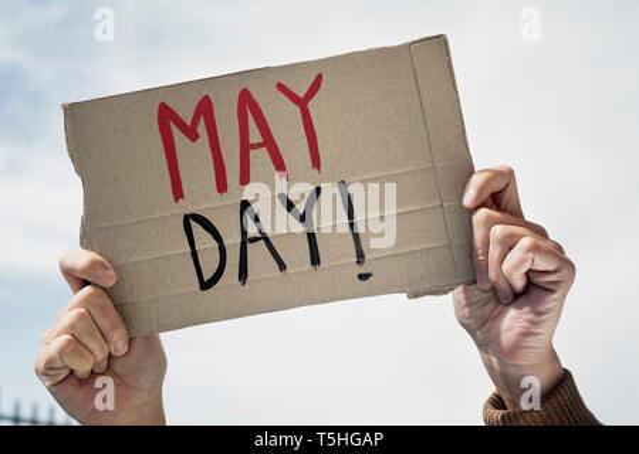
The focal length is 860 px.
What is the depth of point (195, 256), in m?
0.60
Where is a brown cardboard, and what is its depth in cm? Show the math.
Pixel: (351, 149)
Edge pixels: (84, 217), (467, 155)
Size in pixels = √((467 - 84)² + (217 - 155)²) = 388 px
Real size ≈ 27.0 cm
Distance = focal length × real size / size in pixels = 860 × 27.0 / 388 = 59.8 cm
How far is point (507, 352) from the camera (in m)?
0.61
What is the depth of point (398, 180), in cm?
59.2
